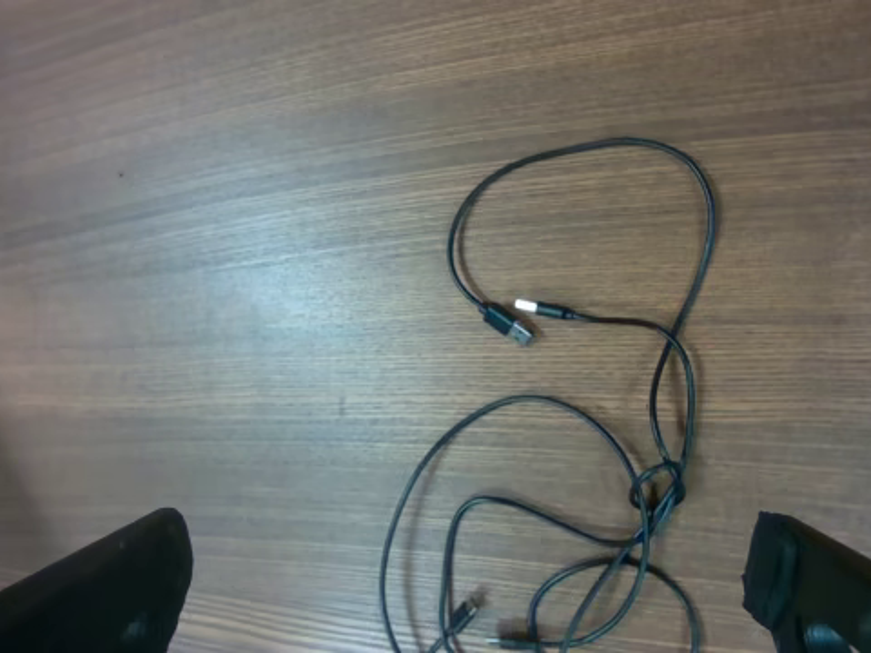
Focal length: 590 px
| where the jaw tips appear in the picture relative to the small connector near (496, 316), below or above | below |
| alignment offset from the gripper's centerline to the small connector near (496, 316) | right: 1 centimeter, down: 6 centimeters |
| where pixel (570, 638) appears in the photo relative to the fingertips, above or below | below |
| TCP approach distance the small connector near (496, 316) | 24 centimeters |
